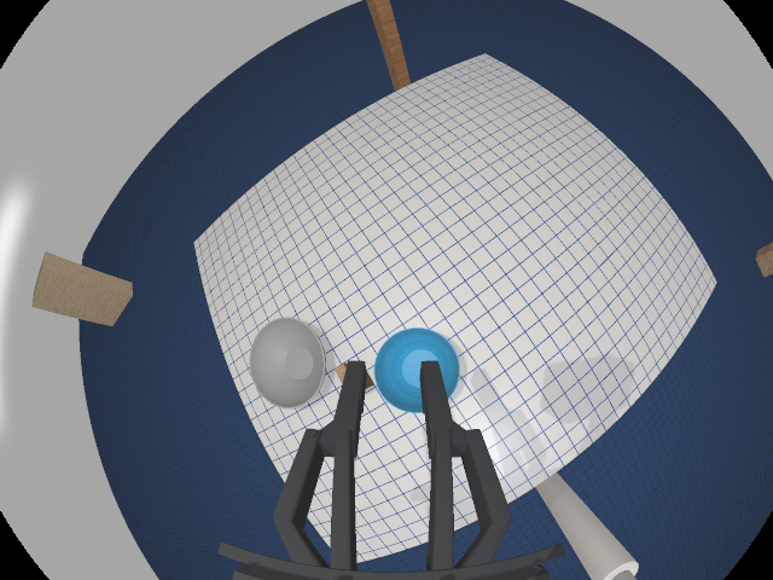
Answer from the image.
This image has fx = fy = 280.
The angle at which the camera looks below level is 71 deg.
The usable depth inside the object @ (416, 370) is 53 millimeters.
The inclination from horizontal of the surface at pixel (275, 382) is 42 deg.
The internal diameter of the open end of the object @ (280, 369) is 131 millimeters.
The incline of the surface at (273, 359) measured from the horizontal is 39 deg.
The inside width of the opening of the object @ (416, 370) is 104 millimeters.
